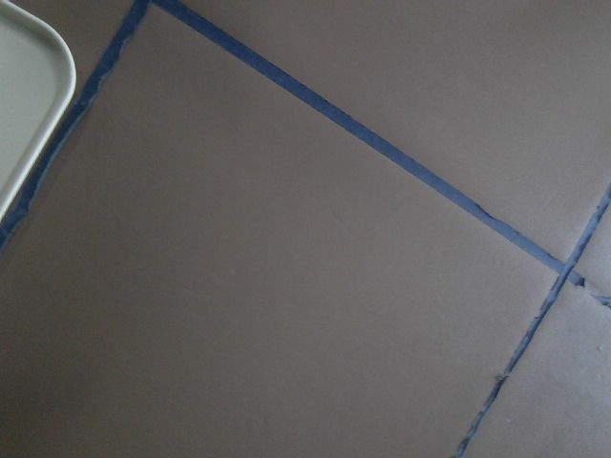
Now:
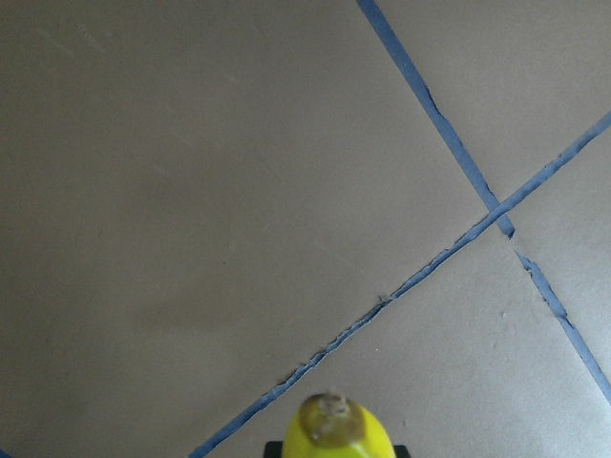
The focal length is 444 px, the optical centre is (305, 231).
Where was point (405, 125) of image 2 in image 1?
[470, 238]
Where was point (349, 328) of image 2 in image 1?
[480, 413]
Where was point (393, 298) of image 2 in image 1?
[508, 373]
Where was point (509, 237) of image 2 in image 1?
[582, 286]
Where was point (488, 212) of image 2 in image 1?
[558, 274]
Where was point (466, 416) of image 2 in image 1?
[600, 443]
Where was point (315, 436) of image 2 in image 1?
out of view
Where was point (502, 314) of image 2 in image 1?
[599, 348]
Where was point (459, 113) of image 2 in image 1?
[508, 210]
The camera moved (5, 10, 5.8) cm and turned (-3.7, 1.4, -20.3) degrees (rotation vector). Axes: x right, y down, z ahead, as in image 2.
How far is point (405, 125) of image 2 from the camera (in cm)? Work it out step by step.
In image 1: (470, 238)
Lens distortion: small
With the camera's turn undone = (470, 238) rotated by (3.7, -1.4, 20.3) degrees = (450, 264)
Shift in y = 264 − 125 = 139 px
Pixels from centre = 264 − 231 = 33 px
Depth = (focal length × move down − pixels from centre × move ahead) / shift = (444 × 10 − 33 × 5.8) / 139 = (4440 − 191.4) / 139 = 4248.6 / 139 = 30.6 cm
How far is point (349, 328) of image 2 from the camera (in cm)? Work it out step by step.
In image 1: (480, 413)
Lens distortion: small
With the camera's turn undone = (480, 413) rotated by (3.7, -1.4, 20.3) degrees = (397, 425)
Shift in y = 425 − 328 = 97 px
Pixels from centre = 425 − 231 = 194 px
Depth = (focal length × move down − pixels from centre × move ahead) / shift = (444 × 10 − 194 × 5.8) / 97 = (4440 − 1125.2) / 97 = 3314.8 / 97 = 34.2 cm
